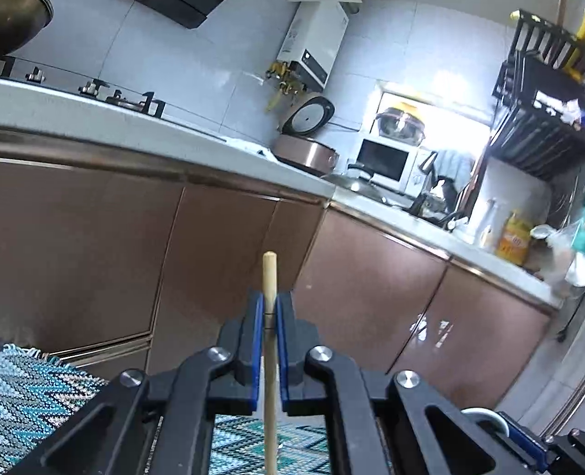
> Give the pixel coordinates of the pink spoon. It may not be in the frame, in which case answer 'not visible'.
not visible
> wooden chopstick visible? (Y/N)
Y.
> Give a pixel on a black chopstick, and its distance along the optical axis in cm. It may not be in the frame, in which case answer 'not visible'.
not visible
